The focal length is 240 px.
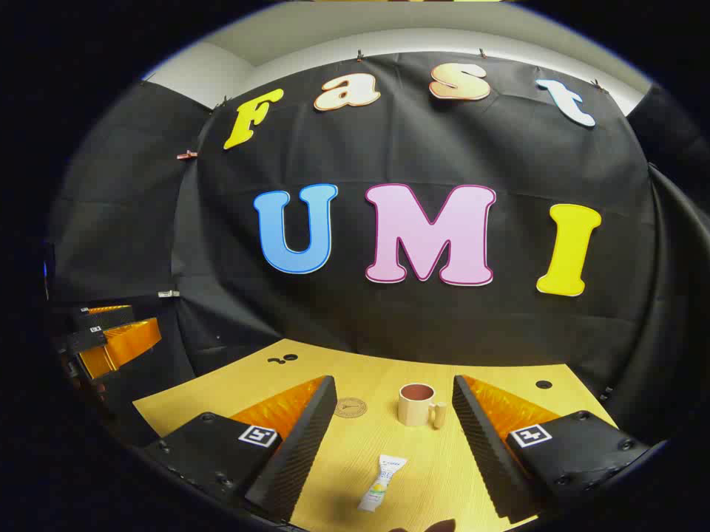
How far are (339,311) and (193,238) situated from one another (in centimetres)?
74.8

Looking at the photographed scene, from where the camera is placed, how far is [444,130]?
543 millimetres

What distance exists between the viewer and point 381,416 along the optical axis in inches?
17.65

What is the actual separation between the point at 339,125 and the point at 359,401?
0.903 metres

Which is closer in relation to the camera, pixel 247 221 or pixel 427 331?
pixel 427 331

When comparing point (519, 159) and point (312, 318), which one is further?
point (312, 318)

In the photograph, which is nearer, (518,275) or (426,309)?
(518,275)

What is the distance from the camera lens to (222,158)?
797 millimetres

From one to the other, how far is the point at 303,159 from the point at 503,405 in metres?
0.800

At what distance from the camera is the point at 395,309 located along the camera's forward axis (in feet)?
2.231

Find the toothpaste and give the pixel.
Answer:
(381, 483)

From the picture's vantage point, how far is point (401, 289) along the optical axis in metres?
0.654

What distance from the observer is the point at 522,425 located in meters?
0.063

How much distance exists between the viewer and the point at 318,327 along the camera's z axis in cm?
84.1

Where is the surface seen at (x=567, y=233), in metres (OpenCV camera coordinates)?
(0.571, -0.111, 0.451)

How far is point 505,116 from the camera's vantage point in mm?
457

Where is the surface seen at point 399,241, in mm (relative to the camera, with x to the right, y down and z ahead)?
(119, -74, 629)

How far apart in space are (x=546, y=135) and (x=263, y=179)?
924 mm
